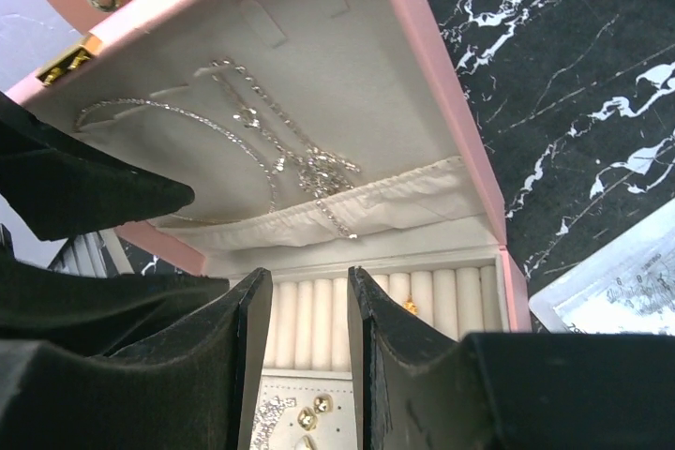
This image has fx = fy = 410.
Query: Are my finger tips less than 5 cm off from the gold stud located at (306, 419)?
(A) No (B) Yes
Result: (A) No
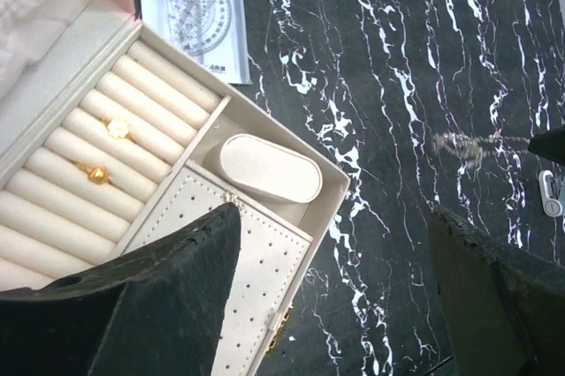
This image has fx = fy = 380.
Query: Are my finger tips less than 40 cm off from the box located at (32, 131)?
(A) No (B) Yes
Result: (B) Yes
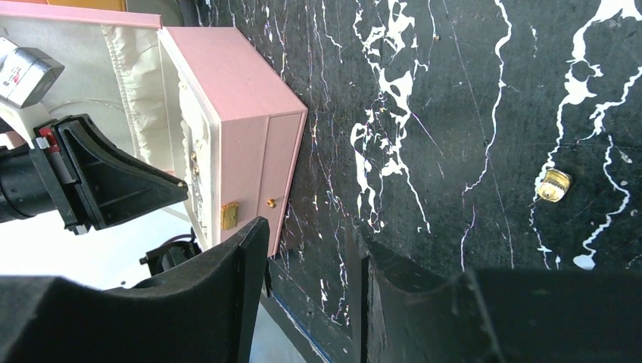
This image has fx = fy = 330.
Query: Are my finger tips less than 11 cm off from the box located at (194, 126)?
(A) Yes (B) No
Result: (B) No
